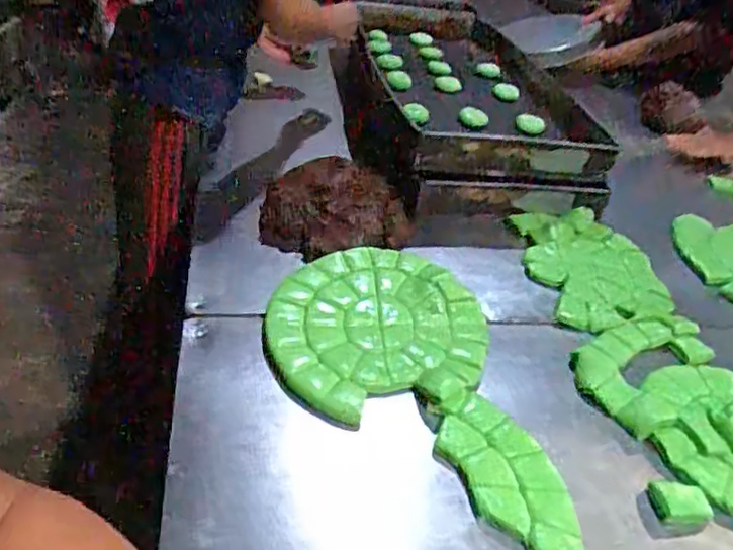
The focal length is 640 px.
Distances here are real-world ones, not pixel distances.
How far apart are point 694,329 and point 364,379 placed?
497 mm

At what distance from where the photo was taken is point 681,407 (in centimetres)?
81.7

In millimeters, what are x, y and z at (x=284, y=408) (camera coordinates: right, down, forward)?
(-94, 151, 733)

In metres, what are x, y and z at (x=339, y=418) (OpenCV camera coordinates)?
(-0.033, 0.160, 0.735)

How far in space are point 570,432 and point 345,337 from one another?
0.29 metres

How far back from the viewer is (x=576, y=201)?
1157 mm

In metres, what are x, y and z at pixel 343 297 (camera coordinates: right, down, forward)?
(-0.034, 0.031, 0.892)

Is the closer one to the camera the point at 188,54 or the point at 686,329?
the point at 188,54

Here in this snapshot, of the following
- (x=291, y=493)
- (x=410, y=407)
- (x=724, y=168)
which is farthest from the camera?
(x=724, y=168)

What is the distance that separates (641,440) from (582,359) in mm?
114

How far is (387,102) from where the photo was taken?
3.252 feet

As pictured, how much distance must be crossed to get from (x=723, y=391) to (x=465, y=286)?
340 millimetres

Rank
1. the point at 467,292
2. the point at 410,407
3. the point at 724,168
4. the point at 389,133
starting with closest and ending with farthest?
the point at 410,407
the point at 467,292
the point at 389,133
the point at 724,168

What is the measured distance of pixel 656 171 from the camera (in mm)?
1602

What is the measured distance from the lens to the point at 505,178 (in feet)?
3.71

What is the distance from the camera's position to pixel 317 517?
2.116 feet

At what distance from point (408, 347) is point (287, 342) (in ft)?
0.51

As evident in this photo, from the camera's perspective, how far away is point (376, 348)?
0.82 meters

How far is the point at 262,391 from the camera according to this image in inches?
29.30

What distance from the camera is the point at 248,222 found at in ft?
3.09

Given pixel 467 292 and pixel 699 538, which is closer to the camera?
pixel 699 538

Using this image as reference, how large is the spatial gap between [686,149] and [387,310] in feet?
3.42

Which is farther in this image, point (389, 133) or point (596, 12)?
point (596, 12)
